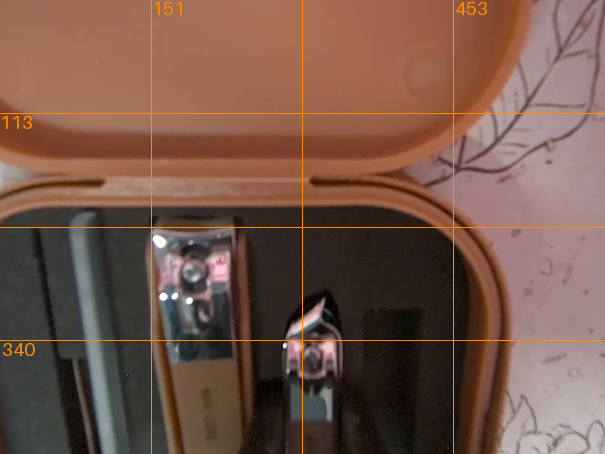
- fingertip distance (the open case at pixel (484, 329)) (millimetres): 43
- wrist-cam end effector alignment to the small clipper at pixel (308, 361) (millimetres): left by 1, then up by 20
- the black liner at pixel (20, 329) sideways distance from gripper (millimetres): left by 59
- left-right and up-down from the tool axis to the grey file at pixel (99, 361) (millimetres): left by 43, then up by 21
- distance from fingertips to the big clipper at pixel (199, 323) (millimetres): 37
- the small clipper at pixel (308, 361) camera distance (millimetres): 83
